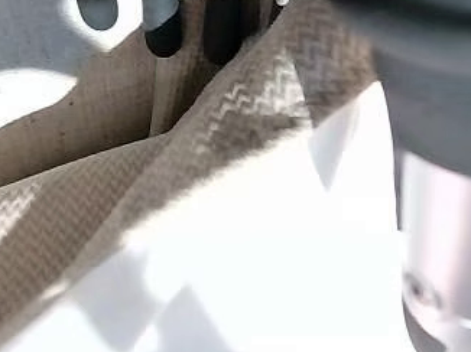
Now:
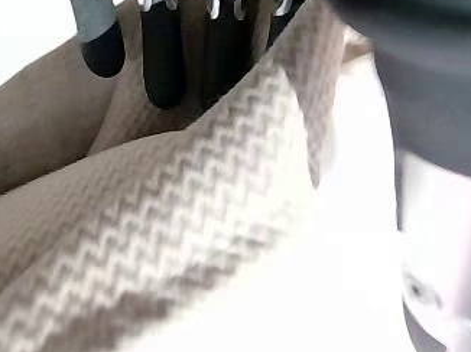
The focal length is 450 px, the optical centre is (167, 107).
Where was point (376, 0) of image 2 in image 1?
on the gripper
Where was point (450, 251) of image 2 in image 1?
on the gripper
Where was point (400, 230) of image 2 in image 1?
on the gripper
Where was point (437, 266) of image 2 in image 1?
on the gripper
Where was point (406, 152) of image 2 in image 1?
on the gripper
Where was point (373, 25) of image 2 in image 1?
on the gripper
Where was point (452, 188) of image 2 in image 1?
on the gripper
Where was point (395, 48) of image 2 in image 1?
on the gripper
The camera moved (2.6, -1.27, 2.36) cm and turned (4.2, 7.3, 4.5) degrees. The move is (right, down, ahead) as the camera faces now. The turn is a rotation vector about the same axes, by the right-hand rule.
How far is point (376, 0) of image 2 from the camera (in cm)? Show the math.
In image 1: it moves with the camera, so can't triangulate
Depth by eye ≈ 6.4 cm
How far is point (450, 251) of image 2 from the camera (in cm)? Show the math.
In image 1: it moves with the camera, so can't triangulate
Depth by eye ≈ 8.2 cm
